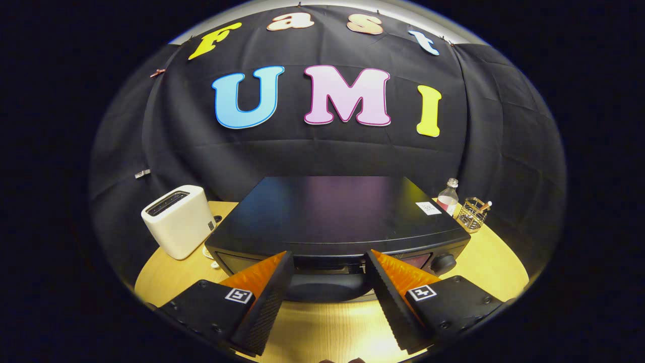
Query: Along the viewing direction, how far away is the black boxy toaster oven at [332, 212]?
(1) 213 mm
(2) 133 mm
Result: (1) 213 mm
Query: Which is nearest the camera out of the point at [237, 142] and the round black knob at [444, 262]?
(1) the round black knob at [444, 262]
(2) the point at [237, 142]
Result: (1) the round black knob at [444, 262]
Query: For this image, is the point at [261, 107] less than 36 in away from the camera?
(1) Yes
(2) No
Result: (1) Yes
